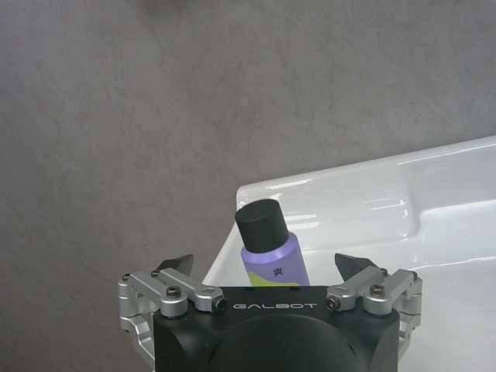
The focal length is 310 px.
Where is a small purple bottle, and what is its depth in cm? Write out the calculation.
Pixel: (271, 252)
Endpoints: (241, 253), (297, 238)
Size in the image = √((297 − 241)² + (253 − 238)²) = 58 px
True size ≈ 4.0 cm
Distance from the camera = focal length × true size / size in the image = 310 × 4.0 / 58 = 21.4 cm
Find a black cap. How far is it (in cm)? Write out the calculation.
Pixel: (260, 222)
Endpoints: (240, 233), (283, 219)
Size in the image = √((283 − 240)² + (233 − 219)²) = 45 px
True size ≈ 3.0 cm
Distance from the camera = focal length × true size / size in the image = 310 × 3.0 / 45 = 20.7 cm
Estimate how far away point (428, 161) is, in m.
0.323
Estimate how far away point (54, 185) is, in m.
0.489
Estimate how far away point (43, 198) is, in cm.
50.7
